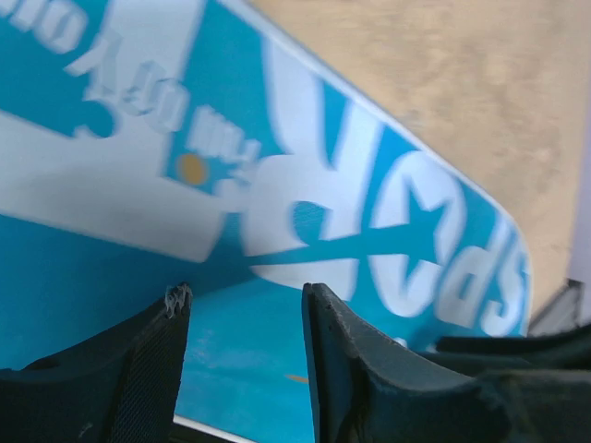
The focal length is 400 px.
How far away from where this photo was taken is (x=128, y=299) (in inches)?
5.50

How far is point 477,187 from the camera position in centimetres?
31.3

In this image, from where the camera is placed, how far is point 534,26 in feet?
1.160

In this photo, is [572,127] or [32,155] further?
[572,127]

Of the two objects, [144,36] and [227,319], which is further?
[227,319]

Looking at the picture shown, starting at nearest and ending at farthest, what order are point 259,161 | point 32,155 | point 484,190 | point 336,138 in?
point 32,155, point 259,161, point 336,138, point 484,190

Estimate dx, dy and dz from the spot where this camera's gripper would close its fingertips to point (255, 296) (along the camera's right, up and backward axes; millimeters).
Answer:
(-3, -8, -32)

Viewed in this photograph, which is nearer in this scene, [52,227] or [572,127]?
[52,227]

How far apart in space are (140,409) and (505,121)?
0.365 metres

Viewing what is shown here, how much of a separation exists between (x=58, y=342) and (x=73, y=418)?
7.8 centimetres

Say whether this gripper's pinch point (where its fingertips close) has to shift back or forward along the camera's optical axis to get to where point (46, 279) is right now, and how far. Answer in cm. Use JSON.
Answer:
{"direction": "back", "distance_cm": 2.7}

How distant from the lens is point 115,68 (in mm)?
124

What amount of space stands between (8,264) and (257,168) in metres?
0.096

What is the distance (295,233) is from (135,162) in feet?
0.270

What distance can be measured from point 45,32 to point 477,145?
1.018 feet

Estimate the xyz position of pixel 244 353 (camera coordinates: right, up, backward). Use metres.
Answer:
(-0.024, -0.061, -0.182)

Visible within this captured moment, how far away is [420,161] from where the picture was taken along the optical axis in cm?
24.8

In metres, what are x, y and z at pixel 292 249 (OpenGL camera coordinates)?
(-0.002, -0.013, -0.189)

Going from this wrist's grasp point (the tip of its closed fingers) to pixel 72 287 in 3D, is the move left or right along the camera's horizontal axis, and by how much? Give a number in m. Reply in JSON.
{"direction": "left", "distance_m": 0.058}

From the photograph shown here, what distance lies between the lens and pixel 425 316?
0.928ft

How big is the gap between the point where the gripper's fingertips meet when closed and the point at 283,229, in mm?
44

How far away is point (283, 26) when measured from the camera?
7.44 inches

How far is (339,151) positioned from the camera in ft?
0.660

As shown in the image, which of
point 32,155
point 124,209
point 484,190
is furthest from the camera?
point 484,190

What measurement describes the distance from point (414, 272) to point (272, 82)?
0.518ft

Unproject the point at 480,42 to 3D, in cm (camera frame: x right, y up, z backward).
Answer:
(13.9, 13.4, -30.4)

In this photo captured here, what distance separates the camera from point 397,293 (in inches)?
9.96
